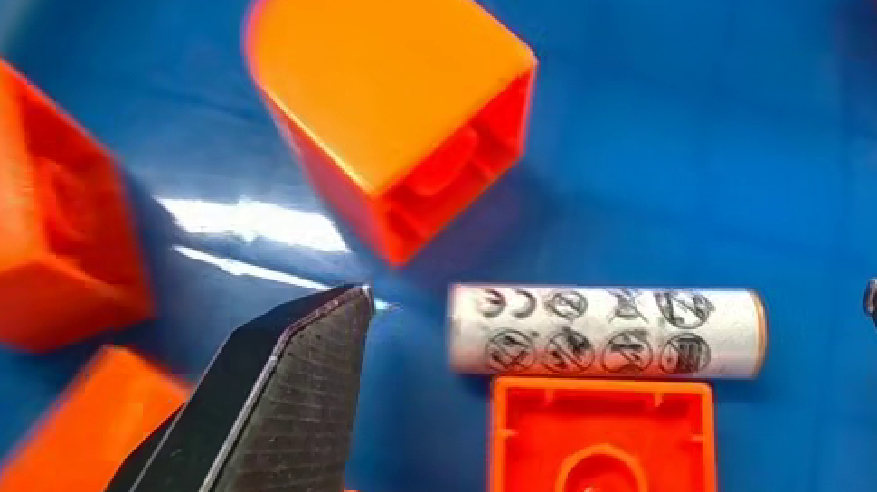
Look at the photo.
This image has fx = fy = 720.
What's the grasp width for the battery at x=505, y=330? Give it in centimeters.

1.4 centimeters

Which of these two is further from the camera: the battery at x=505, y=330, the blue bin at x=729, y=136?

The blue bin

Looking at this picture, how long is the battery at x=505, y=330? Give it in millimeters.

52 millimeters

